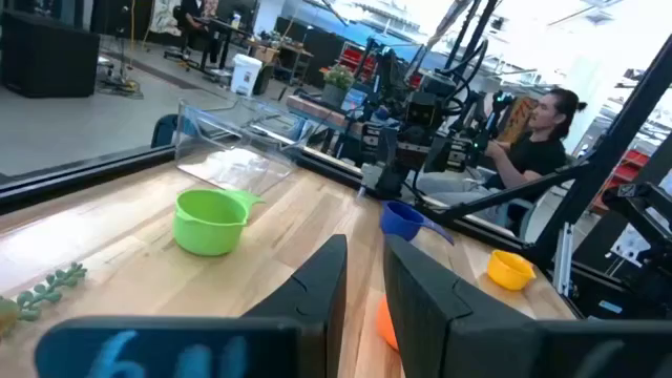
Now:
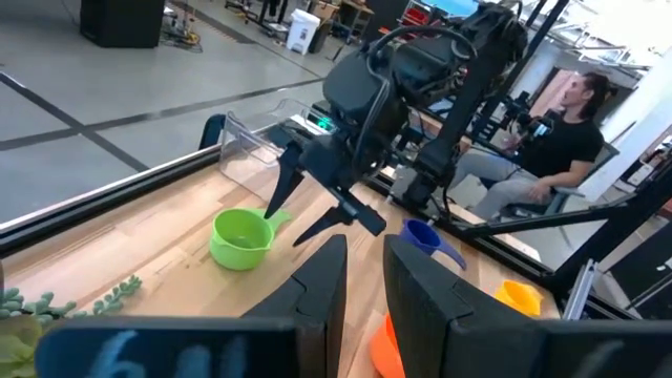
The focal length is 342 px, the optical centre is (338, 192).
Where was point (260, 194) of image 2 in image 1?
[226, 187]
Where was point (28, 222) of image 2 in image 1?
out of view
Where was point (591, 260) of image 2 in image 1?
[567, 224]
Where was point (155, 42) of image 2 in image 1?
[91, 91]
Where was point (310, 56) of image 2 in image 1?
[255, 97]
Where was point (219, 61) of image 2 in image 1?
[162, 106]
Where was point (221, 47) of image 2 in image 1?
[162, 94]
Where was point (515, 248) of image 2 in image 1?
[492, 228]
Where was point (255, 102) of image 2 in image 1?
hidden
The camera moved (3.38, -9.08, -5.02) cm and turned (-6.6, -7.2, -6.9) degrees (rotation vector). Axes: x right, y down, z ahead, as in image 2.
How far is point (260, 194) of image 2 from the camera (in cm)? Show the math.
In image 1: (226, 187)
Lens distortion: small
Corrected for the turn = (226, 187) rotated by (6.6, 7.2, 6.9) degrees = (275, 138)
Shift in y = 138 - 194 = -56 px
Pixels from centre = 138 - 192 = -54 px
Depth = (focal length × move down - pixels from centre × move ahead) / shift = (342 × (-9.08) - (-54) × (-5.02)) / (-56) = (-3105.36 - 271.08) / (-56) = -3376.44 / (-56) = 60.3 cm
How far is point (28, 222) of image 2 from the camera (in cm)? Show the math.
In image 1: out of view, so can't triangulate
Estimated depth ≈ 36.6 cm
